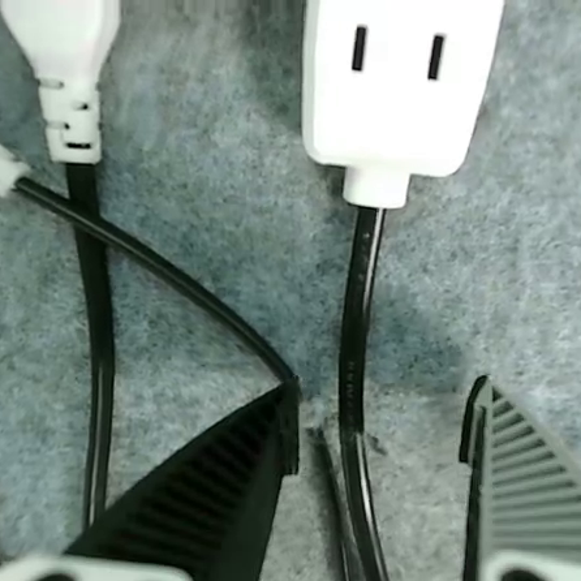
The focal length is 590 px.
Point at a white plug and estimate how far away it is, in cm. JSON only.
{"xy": [396, 72], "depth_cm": 9.5}
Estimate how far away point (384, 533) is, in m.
0.146
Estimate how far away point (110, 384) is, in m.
0.136
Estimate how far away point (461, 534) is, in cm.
14.4
